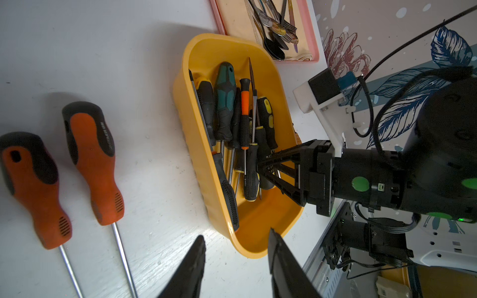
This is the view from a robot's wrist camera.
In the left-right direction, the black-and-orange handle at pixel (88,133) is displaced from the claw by 12 cm left.
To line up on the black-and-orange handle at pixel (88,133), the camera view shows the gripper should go up.
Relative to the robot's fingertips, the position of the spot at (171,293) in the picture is lower.
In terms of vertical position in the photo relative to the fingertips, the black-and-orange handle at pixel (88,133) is further up.
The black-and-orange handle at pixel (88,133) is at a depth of 13 cm.
